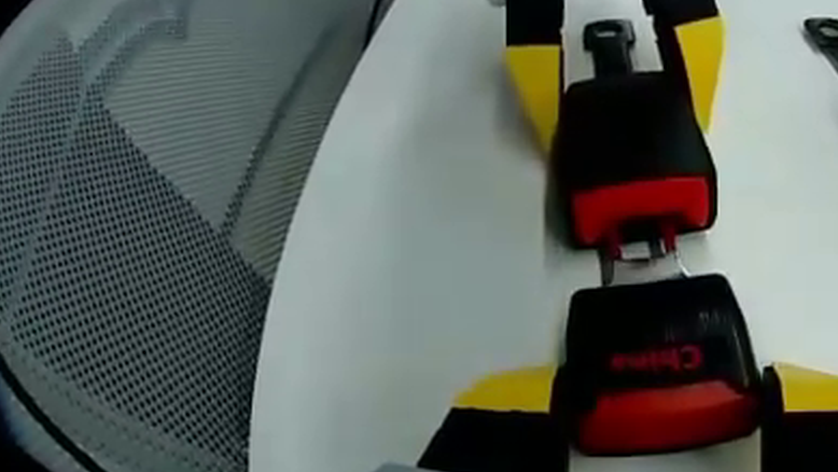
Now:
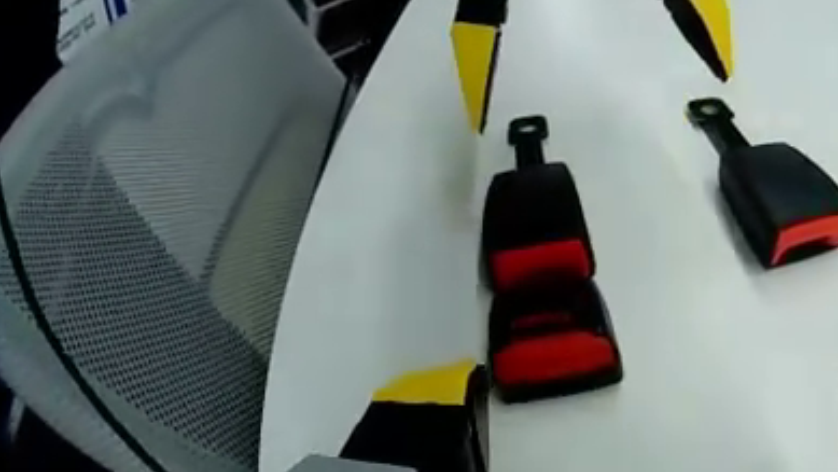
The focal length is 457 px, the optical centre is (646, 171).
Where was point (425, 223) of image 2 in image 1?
[471, 149]
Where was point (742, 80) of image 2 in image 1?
out of view
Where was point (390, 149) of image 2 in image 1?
[431, 57]
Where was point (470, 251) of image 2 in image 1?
[532, 190]
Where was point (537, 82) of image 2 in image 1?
out of view
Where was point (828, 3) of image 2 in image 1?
out of view
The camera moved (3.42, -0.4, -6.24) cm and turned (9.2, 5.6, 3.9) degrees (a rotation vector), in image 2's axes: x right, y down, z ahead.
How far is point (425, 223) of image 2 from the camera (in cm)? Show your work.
Match in image 1: (471, 149)
Lens distortion: too large to triangulate
Depth ≈ 24.8 cm
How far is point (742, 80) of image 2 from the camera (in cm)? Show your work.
Match in image 1: out of view, so can't triangulate
Depth ≈ 37.5 cm
